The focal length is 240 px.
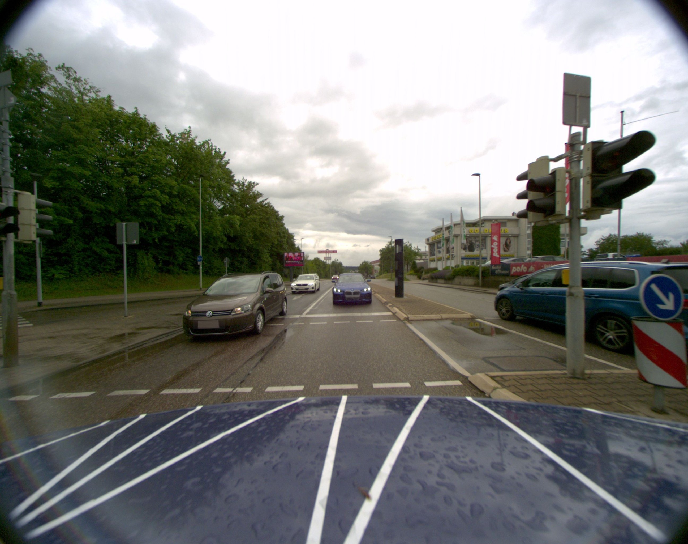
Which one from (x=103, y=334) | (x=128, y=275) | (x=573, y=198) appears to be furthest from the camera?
(x=128, y=275)

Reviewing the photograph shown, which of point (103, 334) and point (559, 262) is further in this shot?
point (559, 262)

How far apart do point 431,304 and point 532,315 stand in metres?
4.67

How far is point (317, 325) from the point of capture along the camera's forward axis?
25.1 feet

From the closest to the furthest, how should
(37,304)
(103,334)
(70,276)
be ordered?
(103,334) → (37,304) → (70,276)

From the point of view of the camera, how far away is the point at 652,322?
7.15ft

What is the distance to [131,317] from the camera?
29.4 ft

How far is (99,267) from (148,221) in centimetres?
509

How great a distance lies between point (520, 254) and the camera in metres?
49.6

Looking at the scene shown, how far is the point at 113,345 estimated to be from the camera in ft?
18.8

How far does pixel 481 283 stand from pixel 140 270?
31.6 metres

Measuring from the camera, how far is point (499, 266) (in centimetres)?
2000

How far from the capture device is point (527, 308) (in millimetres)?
6222

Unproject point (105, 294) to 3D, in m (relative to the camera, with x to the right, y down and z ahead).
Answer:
(-17.68, 1.43, 17.80)

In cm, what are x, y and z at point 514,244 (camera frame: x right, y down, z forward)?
(3509, -626, 4999)

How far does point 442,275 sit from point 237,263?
27.7 m

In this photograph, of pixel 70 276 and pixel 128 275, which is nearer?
pixel 70 276

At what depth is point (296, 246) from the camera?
61.0m

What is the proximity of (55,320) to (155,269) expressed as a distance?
56.9 ft

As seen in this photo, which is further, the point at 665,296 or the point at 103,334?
the point at 103,334

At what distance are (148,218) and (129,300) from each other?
8397mm

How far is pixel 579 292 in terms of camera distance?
9.43ft

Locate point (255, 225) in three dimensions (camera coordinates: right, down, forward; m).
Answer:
(-12.09, -6.58, 32.38)
